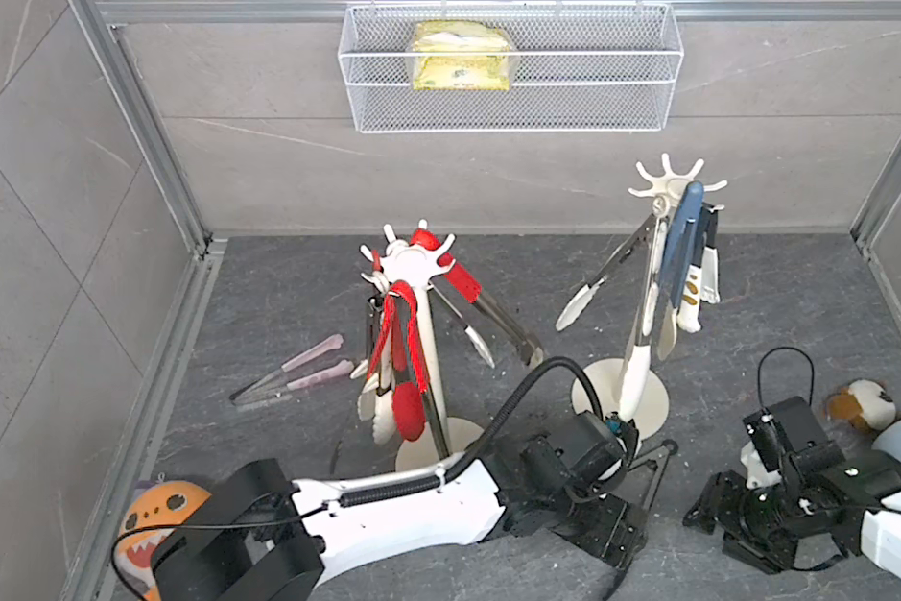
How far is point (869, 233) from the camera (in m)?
1.25
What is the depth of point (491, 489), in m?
0.58
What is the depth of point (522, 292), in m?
1.15
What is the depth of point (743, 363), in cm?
106.7
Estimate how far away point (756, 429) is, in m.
0.70
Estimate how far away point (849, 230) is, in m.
1.27
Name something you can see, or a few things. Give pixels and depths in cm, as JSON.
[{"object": "brown white plush toy", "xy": [865, 401], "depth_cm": 99.0}]
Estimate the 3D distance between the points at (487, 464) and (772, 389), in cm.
59.6
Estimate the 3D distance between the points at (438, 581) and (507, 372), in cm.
31.7
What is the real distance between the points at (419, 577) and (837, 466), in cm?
50.6
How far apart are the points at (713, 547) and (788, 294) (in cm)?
46.7
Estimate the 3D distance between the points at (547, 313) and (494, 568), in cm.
40.9
